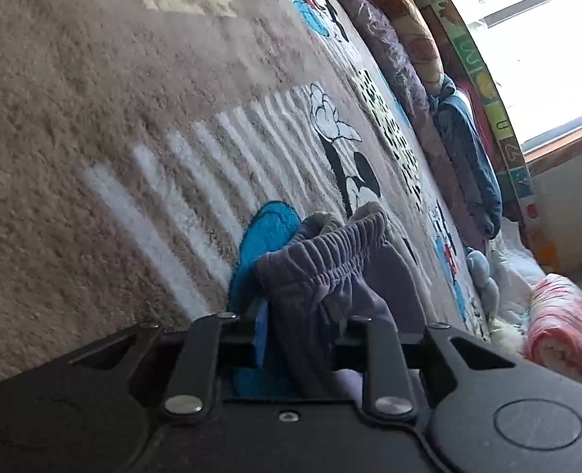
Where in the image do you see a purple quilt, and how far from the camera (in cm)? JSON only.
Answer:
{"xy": [383, 31], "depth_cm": 94.4}

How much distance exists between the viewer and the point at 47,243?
82 millimetres

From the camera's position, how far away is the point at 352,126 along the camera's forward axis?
410 mm

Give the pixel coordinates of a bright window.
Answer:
(549, 17)

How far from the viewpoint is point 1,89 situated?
76mm

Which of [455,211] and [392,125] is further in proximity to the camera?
[455,211]

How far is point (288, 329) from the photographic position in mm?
136

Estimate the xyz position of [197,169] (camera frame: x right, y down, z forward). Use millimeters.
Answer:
(-40, -29, 148)

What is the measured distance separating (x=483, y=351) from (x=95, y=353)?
3.86 inches

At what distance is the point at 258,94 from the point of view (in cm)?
22.5

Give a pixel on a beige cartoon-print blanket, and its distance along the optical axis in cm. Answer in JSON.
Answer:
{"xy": [49, 103], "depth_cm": 9.3}

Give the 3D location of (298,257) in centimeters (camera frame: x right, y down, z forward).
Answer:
(0.3, 0.9, 14.5)

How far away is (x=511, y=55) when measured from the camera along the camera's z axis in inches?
49.97

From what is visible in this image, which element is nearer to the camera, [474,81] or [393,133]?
[393,133]

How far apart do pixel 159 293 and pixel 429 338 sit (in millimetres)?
84

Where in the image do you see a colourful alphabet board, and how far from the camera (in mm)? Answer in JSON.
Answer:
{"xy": [478, 69], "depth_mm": 1243}

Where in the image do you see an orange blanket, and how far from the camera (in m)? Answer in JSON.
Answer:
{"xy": [411, 22], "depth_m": 0.983}

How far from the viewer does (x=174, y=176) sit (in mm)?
134

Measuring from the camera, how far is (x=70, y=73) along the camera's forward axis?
4.02 inches

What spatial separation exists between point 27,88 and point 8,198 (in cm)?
4.1

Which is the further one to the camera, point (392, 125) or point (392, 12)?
point (392, 12)

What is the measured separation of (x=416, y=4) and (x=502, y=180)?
0.896m
